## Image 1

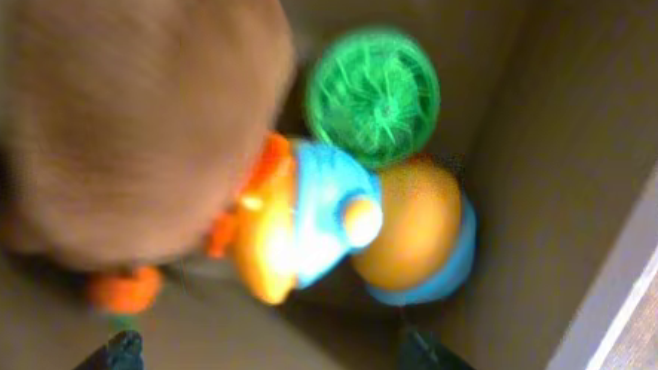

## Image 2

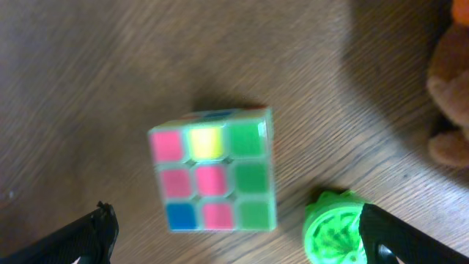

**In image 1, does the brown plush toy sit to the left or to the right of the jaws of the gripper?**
left

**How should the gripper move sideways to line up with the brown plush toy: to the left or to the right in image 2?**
right

